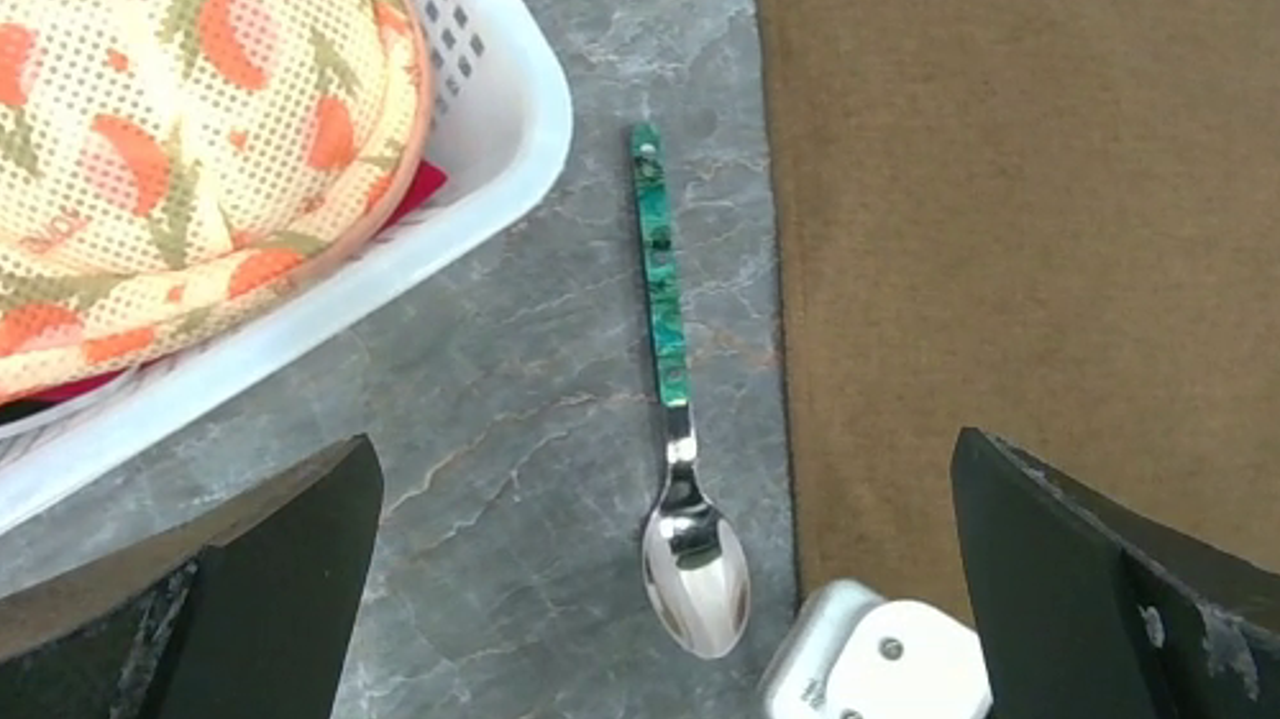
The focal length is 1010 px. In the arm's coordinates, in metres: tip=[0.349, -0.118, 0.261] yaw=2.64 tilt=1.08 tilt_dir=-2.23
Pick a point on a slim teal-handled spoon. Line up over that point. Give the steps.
Slim teal-handled spoon: at (672, 387)
Where the gripper would land: (498, 495)
Gap right in the image: about 0.066 m
Gap up in the image: about 0.042 m
Image right, in the arm's axes = (cos(yaw), sin(yaw)) = (cos(2.64), sin(2.64)) = (-0.877, 0.481)
Image up, in the arm's axes = (-sin(yaw), cos(yaw)) = (-0.481, -0.877)
Move = gap right * image right + gap up * image up = 0.066 * (-0.877, 0.481) + 0.042 * (-0.481, -0.877) = (-0.078, -0.005) m
New position = tip + move = (0.349, -0.118) + (-0.078, -0.005) = (0.271, -0.123) m
Distance to move = sqrt((-0.078)^2 + (-0.005)^2) = 0.078 m
Lined up before the move (within 0.02 m)? 0.078 >= 0.02, so no
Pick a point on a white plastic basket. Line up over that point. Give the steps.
White plastic basket: at (487, 11)
Where the gripper would land: (498, 495)
Gap right in the image: about -0.017 m
Gap up in the image: about 0.142 m
Image right, in the arm's axes = (cos(yaw), sin(yaw)) = (cos(2.64), sin(2.64)) = (-0.877, 0.481)
Image up, in the arm's axes = (-sin(yaw), cos(yaw)) = (-0.481, -0.877)
Move = gap right * image right + gap up * image up = -0.017 * (-0.877, 0.481) + 0.142 * (-0.481, -0.877) = (-0.053, -0.133) m
New position = tip + move = (0.349, -0.118) + (-0.053, -0.133) = (0.296, -0.251) m
Distance to move = sqrt((-0.053)^2 + (-0.133)^2) = 0.143 m
Lined up before the move (within 0.02 m)? 0.143 >= 0.02, so no
